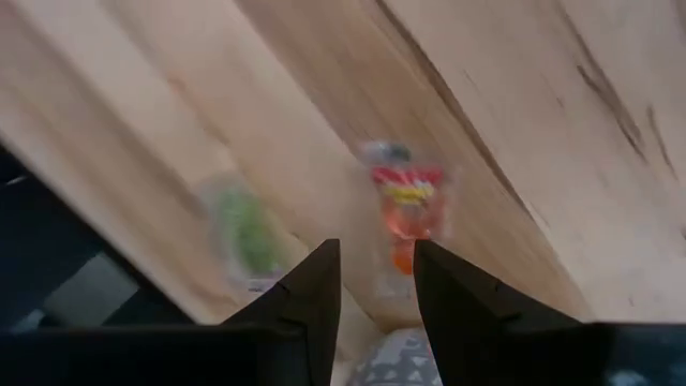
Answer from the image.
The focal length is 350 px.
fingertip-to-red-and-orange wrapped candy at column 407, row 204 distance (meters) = 0.037
